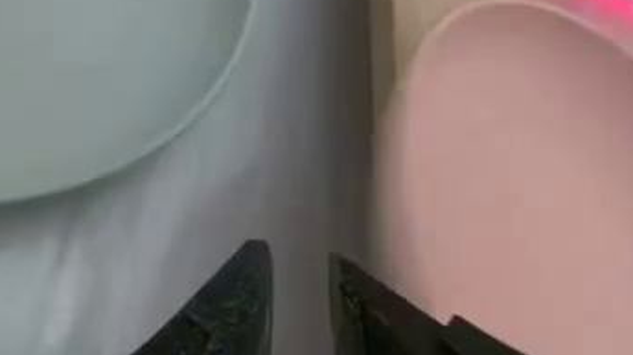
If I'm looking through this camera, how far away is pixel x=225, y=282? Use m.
I'd say 0.087 m.
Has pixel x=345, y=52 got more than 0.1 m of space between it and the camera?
Yep.
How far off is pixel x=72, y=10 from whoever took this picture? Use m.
Pixel x=72, y=10 sits about 0.173 m away.
